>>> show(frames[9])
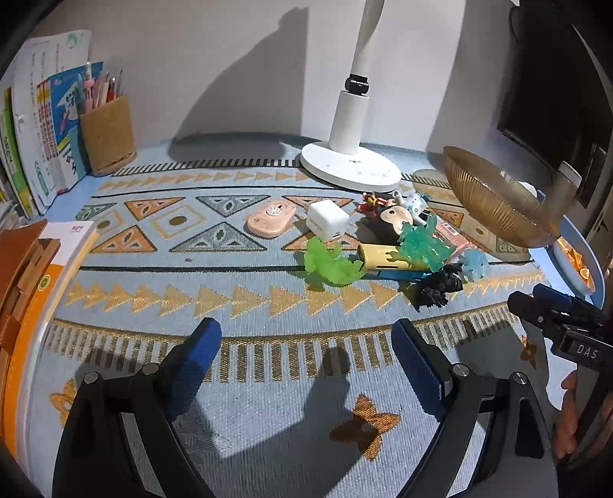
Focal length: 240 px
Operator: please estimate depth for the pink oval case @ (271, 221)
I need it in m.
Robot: 0.209 meters
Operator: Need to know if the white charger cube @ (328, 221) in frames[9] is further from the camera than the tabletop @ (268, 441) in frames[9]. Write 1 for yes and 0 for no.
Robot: 1
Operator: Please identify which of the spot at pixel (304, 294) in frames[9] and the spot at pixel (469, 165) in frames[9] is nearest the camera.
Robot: the spot at pixel (304, 294) in frames[9]
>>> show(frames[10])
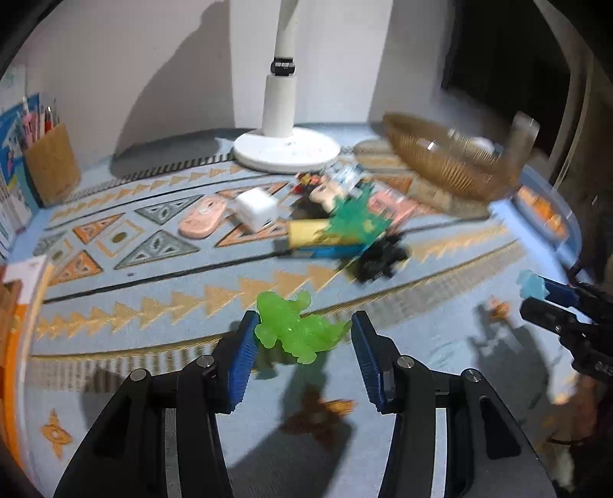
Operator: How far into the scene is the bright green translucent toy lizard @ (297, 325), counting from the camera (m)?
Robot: 0.112 meters
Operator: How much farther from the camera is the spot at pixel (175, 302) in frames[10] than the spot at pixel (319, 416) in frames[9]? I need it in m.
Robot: 0.039 meters
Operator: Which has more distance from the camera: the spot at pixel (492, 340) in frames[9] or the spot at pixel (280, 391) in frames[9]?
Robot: the spot at pixel (492, 340) in frames[9]
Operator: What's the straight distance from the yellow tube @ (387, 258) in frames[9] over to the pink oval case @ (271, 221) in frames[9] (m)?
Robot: 0.105 meters
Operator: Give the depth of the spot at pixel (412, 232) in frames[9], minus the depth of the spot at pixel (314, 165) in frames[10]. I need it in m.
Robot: -0.101 meters
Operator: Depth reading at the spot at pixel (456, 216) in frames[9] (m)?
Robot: 0.299 meters
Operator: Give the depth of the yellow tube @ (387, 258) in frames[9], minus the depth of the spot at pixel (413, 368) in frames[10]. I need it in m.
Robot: 0.105 meters
